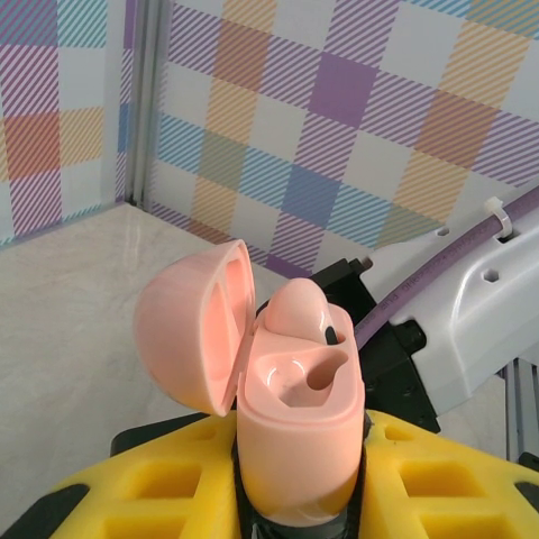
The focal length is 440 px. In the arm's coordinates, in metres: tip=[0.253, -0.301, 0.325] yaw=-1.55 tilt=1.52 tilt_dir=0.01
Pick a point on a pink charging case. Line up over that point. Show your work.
Pink charging case: pixel (298, 416)
Going straight down, the gripper lands at: (300, 437)
Gap right in the picture: about -0.006 m
Gap up in the picture: about -0.018 m (measured parallel to the ground, though from here the point appears above the landing spot)
Picture right, in the arm's axes = (cos(yaw), sin(yaw)) = (cos(-1.55), sin(-1.55)) = (0.021, -1.000)
Picture up, in the arm's axes = (-sin(yaw), cos(yaw)) = (1.000, 0.021)
Move = gap right * picture right + gap up * picture up = -0.006 * (0.021, -1.000) + (-0.018) * (1.000, 0.021) = (-0.018, 0.006) m
New position = tip + move = (0.253, -0.301) + (-0.018, 0.006) = (0.235, -0.295) m
Distance to move = sqrt((-0.018)^2 + 0.006^2) = 0.019 m
Lined up before the move (within 0.02 m)? 0.019 < 0.02, so yes
